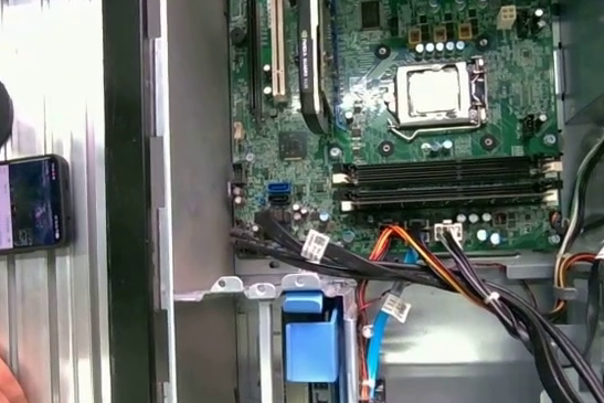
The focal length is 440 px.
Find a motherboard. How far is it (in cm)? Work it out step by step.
Pixel: (389, 105)
Opposite edges: (232, 121), (557, 121)
Apparent size = 557 - 232 = 325 px
Real size: about 24.6 cm
Distance from the camera = focal length * real size / apparent size = 440 * 24.6 / 325 = 33.3 cm
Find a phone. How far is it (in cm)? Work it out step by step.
Pixel: (21, 195)
Opposite edges: (19, 159), (23, 251)
Apparent size = sqrt((23 - 19)^2 + (251 - 159)^2) = 92 px
Real size: about 7.9 cm
Distance from the camera = focal length * real size / apparent size = 440 * 7.9 / 92 = 37.8 cm
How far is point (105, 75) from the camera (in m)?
0.188
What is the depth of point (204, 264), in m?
0.278
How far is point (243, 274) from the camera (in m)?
0.350
